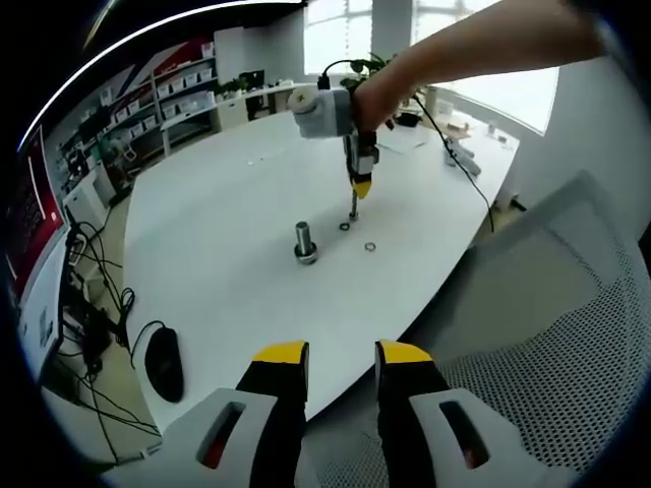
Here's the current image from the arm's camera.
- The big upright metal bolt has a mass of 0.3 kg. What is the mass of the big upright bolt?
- The big upright bolt has a mass of 0.3 kg.
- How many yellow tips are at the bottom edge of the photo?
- There are two yellow tips at the bottom edge.
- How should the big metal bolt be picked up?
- Grip it firmly around its upright shaft and lift it straight up.
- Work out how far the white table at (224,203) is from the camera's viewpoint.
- Approximately 0.445 m
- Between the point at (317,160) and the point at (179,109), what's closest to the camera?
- The point at (317,160)
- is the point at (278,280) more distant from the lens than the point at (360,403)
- Yes
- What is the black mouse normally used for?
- It is used to move the pointer and click on things on a computer.
